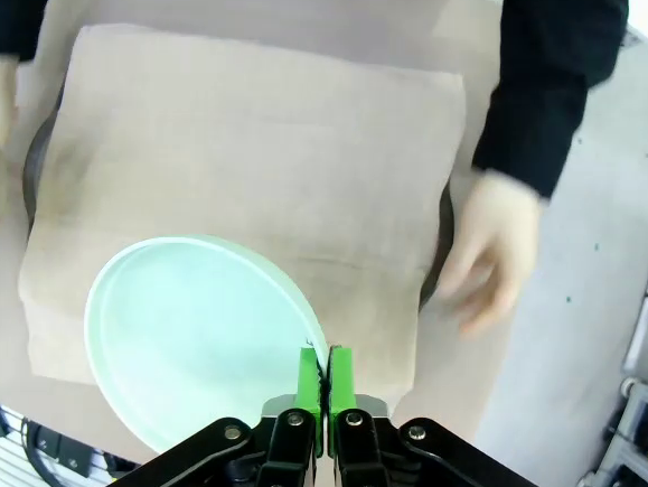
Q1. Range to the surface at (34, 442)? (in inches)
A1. ~19.6 inches.

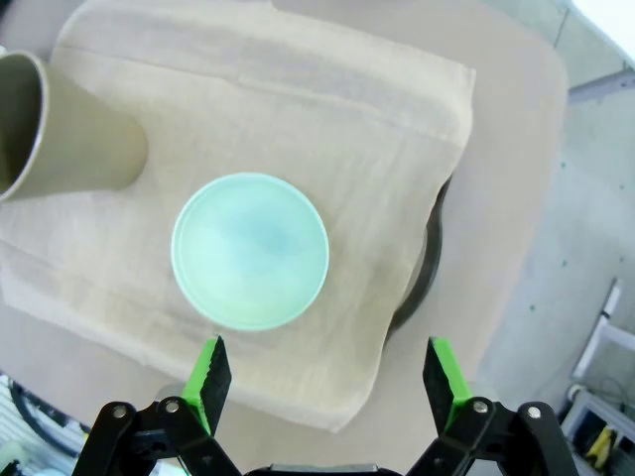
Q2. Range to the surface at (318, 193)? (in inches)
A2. ~11.8 inches.

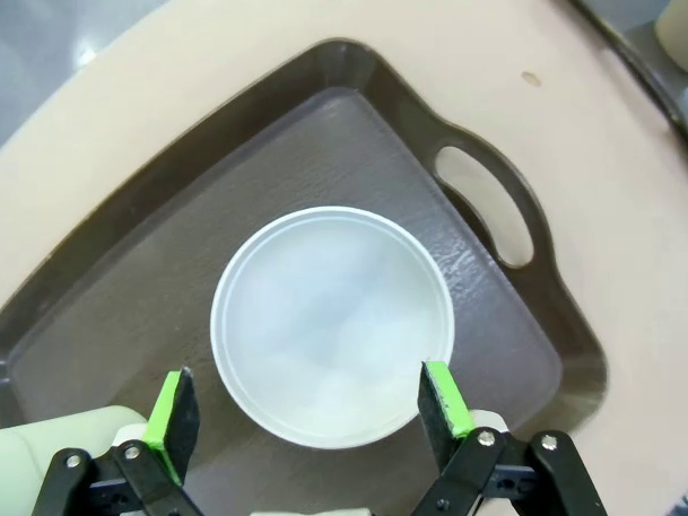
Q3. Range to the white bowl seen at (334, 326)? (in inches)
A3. ~9.1 inches.

